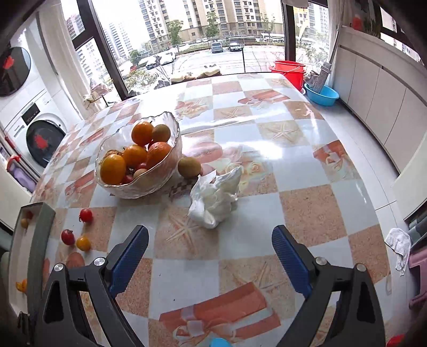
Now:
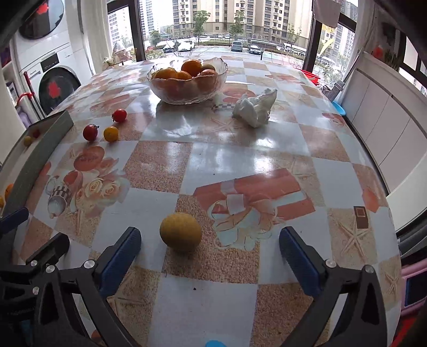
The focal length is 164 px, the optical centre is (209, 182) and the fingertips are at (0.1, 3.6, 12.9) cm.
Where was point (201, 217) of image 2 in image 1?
[168, 338]
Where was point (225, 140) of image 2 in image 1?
[184, 252]
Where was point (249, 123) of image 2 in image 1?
[206, 227]
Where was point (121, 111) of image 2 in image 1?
[86, 212]
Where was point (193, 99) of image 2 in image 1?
[147, 190]
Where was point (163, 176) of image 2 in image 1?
[133, 300]
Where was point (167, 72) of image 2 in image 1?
[111, 164]
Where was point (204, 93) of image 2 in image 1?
[157, 179]
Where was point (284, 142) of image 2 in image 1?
[255, 238]
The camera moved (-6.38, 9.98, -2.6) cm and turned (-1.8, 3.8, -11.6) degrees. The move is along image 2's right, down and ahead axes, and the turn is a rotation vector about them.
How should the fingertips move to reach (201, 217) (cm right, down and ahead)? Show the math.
Match in image 1: (168, 338)
Lens distortion: too large to triangulate
Depth ≈ 12.1 cm
Right of the camera = (x - centre x) * depth / focal length = (201 - 209) * 12.1 / 164 = -0.6 cm
Down from the camera = (y - centre y) * depth / focal length = (217 - 182) * 12.1 / 164 = 2.6 cm
From the fingertips = (right, down, depth) - fingertips = (-0.6, 2.6, 12.1) - (0.1, 3.6, 12.9) = (-0.7, -1.0, -0.8) cm
Would closing now pinch that exact spot? maybe
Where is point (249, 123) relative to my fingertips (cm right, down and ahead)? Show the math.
Match in image 1: (206, 227)
Lens distortion: small
Corrected for the turn = (206, 227) rotated by (1.8, -3.8, 11.6) degrees = (187, 219)
Shift in y = 219 - 123 = 96 px
Pixels from centre = 219 - 182 = 37 px
Depth = (focal length * move down - pixels from centre * move ahead) / shift = (164 * 9.98 - 37 * (-2.6)) / 96 = (1636.72 - (-96.2)) / 96 = 1732.92 / 96 = 18.1 cm
Right of the camera ≈ 4.8 cm
Down from the camera ≈ -6.9 cm
From the fingertips = (right, down, depth) - fingertips = (4.8, -6.9, 18.1) - (0.1, 3.6, 12.9) = (4.7, -10.5, 5.2) cm
Would closing now pinch that exact spot? no
